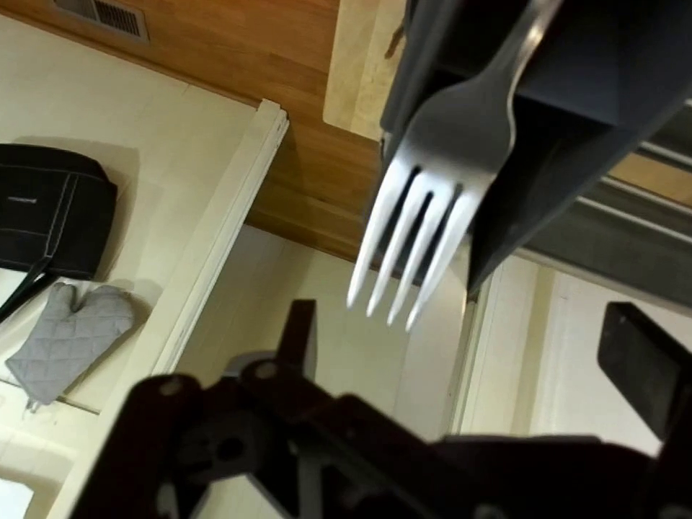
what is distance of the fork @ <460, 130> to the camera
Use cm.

13.7 cm.

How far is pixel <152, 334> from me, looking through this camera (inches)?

Around 60.9 in.

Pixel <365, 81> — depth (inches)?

13.8 in.

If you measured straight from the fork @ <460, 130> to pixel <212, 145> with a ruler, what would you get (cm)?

Looks like 184.0 cm.

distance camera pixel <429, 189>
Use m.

That's 0.149 m.

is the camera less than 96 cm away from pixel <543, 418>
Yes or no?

No

